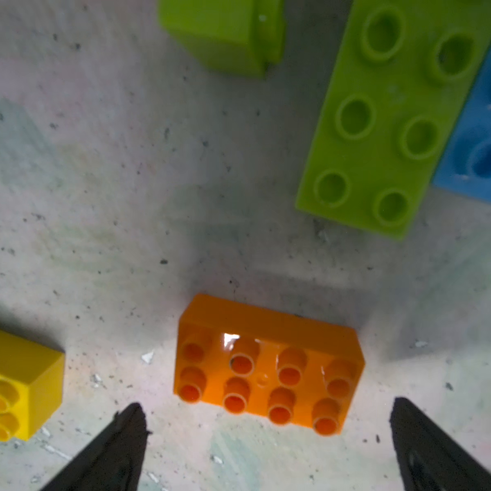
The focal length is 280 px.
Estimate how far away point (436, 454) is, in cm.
7.0
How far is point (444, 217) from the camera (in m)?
0.09
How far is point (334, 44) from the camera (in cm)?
8.1
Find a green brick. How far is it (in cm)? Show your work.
Position in the image: (415, 46)
Opposite edges: (329, 83), (455, 120)
Size in the image = √((455 - 329)² + (120 - 83)²) = 131 px
True size ≈ 3.1 cm
Depth = focal length · true size / size in the image = 280 · 3.1 / 131 = 6.6 cm
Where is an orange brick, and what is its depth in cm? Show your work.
Position in the image: (262, 362)
Opposite edges: (177, 342), (356, 386)
Size in the image = √((356 - 177)² + (386 - 342)²) = 184 px
True size ≈ 6.1 cm
Depth = focal length · true size / size in the image = 280 · 6.1 / 184 = 9.3 cm
